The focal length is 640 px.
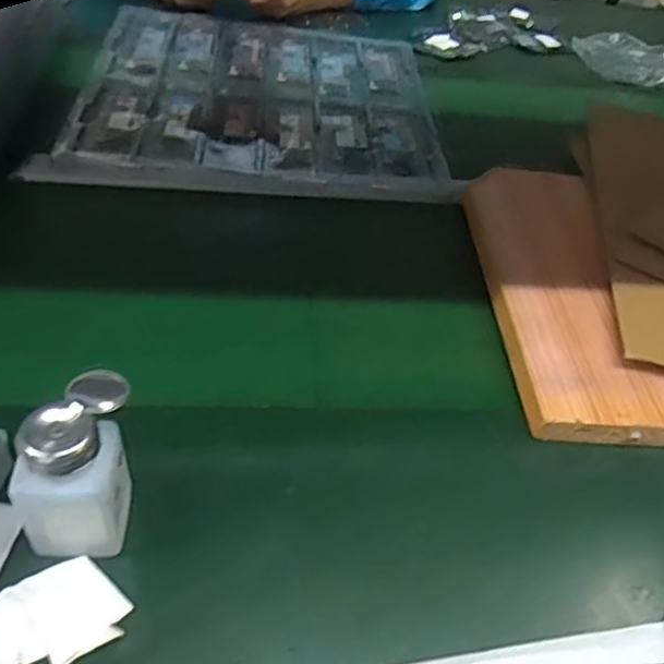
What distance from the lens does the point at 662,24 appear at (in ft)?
4.27

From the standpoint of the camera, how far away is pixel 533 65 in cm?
104.1

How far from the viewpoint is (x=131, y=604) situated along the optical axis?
381 mm

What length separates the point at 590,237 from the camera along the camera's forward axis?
0.67m

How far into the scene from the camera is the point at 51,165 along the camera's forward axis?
67.7cm

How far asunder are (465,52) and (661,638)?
2.941 feet

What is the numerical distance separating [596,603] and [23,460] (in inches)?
14.81

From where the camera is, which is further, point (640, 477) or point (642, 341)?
point (642, 341)

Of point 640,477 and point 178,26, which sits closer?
point 640,477

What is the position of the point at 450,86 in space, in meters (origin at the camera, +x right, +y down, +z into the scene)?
(0.170, -0.352, 0.922)

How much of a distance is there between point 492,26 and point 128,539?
107.3 cm

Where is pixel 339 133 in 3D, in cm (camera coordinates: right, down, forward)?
(0.9, -24.9, 80.4)

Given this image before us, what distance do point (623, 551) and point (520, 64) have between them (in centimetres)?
82.6

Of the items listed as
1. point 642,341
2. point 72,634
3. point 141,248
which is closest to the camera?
point 72,634

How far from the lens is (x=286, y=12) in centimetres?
103.3

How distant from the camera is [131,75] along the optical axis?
32.60 inches

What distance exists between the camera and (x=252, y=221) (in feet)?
2.63

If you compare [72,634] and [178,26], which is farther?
[178,26]

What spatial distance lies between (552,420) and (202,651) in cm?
29.7

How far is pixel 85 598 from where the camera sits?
37.6 centimetres

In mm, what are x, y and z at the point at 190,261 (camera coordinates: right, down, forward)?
(-183, -91, 819)

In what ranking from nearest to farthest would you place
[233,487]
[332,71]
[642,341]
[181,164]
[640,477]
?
[233,487]
[640,477]
[642,341]
[181,164]
[332,71]

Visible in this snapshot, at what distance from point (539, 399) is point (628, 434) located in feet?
0.24
